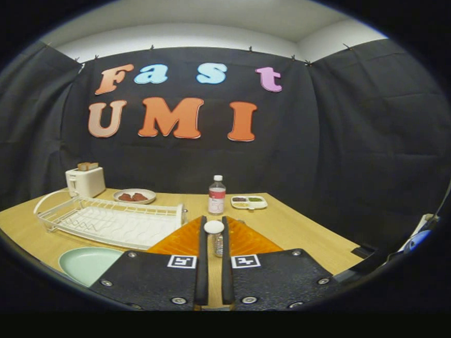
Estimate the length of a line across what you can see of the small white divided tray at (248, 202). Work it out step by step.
True span ≈ 16.0 cm
Opposite edges: (230, 202), (267, 202)
Span in the image = 267 - 230 = 37 px
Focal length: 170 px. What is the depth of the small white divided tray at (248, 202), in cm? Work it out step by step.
Distance = focal length · true span / span in the image = 170 · 16.0 / 37 = 73.5 cm
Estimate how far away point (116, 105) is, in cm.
83.6
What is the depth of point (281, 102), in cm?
88.3
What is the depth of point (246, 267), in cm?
6.3
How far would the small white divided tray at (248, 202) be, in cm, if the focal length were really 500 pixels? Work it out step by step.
Distance = focal length · true span / span in the image = 500 · 16.0 / 37 = 216.2 cm
